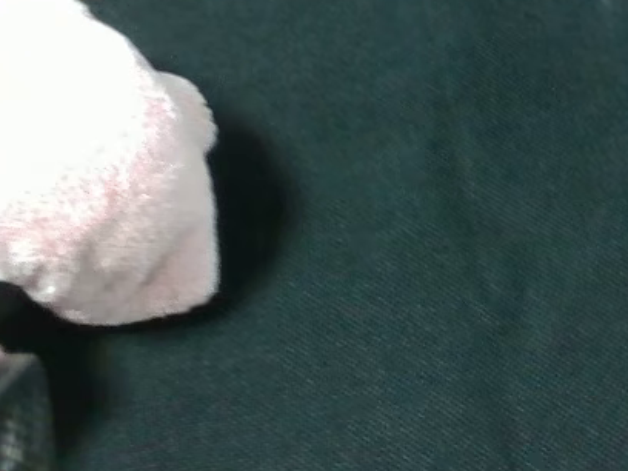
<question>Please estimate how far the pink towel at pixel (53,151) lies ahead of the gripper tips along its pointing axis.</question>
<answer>I'd say 16.7 cm.</answer>
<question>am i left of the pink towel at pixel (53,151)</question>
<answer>No</answer>
